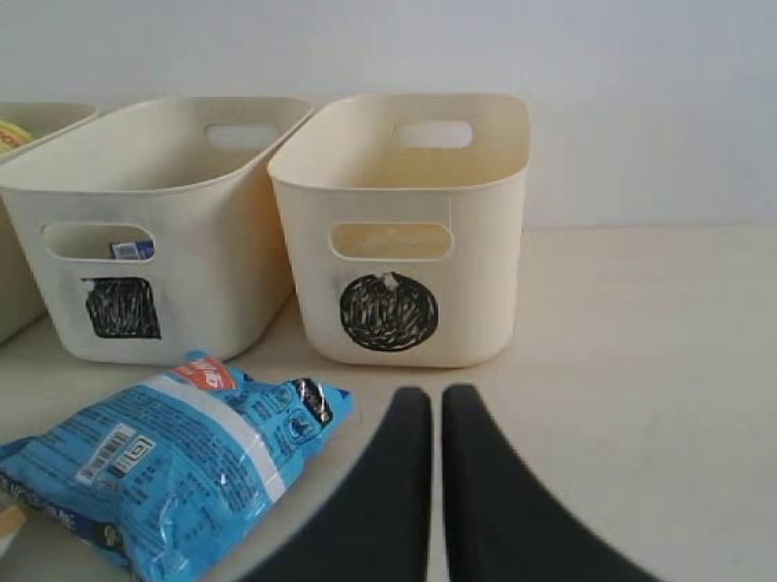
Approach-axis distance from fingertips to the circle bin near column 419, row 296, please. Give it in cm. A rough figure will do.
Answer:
That'd be 31 centimeters.
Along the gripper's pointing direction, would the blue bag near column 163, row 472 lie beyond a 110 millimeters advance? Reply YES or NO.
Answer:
YES
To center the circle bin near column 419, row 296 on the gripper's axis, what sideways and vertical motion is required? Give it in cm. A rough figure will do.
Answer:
The in-plane displacement from the gripper axis to the circle bin near column 419, row 296 amounts to 1 centimeter left and 11 centimeters down.
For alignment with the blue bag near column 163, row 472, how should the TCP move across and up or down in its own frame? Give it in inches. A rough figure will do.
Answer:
To center the blue bag near column 163, row 472 on the tool axis, the gripper moves 5 inches left and 6 inches down.
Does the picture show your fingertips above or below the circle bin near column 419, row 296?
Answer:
In the picture, the fingertips are below the circle bin near column 419, row 296.
